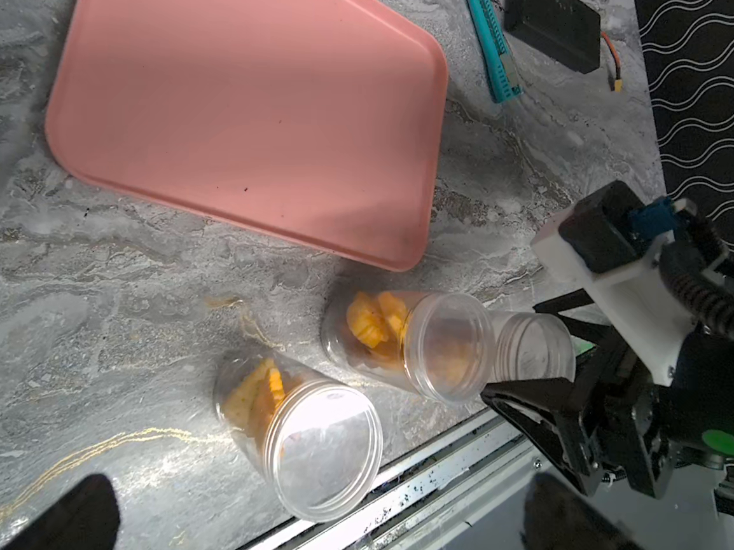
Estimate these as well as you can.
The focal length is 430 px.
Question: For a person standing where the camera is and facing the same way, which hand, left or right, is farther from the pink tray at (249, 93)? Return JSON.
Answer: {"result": "right"}

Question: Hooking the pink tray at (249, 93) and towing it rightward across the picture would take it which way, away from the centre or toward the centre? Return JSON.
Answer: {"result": "toward the centre"}

